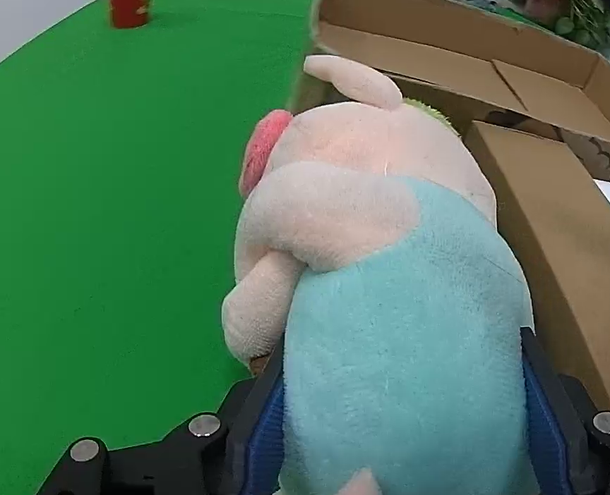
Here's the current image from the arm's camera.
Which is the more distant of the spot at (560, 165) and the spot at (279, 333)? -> The spot at (560, 165).
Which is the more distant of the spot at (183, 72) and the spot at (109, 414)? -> The spot at (183, 72).
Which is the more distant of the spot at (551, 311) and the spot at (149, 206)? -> The spot at (149, 206).
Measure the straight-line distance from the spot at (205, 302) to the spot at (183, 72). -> About 29.1 cm.
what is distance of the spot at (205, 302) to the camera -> About 21.4 cm.
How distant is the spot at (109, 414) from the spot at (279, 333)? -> About 10.4 cm.
